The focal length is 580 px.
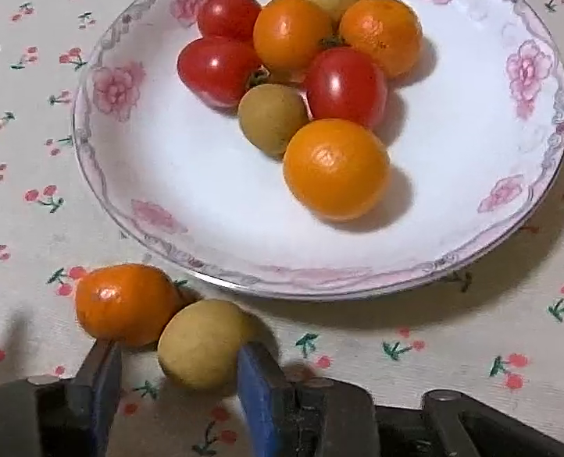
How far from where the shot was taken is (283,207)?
0.21m

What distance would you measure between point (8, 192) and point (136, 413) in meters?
0.12

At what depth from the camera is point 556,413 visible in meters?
0.17

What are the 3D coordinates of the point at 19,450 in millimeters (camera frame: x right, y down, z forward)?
(-35, 31, 69)

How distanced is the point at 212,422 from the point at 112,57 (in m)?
0.15

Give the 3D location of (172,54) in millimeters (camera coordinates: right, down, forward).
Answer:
(-47, -78, 248)

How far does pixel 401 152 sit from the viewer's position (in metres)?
0.22

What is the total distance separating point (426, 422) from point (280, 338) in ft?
0.34

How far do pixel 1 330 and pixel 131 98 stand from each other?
0.11 m

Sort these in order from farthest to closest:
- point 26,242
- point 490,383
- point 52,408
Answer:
point 26,242 → point 490,383 → point 52,408

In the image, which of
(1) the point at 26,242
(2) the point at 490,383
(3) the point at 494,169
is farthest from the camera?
(1) the point at 26,242

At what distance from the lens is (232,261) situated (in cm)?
18.0

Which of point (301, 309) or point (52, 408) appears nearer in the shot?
point (52, 408)

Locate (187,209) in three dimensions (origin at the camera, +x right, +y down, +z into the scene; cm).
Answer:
(-3.4, -0.7, 20.9)

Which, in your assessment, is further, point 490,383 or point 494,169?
point 494,169

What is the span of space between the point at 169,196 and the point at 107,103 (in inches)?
1.92

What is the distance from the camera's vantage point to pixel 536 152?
182 millimetres

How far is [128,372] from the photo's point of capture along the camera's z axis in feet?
0.63

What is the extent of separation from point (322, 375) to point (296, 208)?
6.1cm

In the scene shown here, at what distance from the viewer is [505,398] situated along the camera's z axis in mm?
172

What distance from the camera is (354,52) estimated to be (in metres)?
0.21

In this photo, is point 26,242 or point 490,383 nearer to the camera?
point 490,383

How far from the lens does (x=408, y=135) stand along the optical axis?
0.726 feet
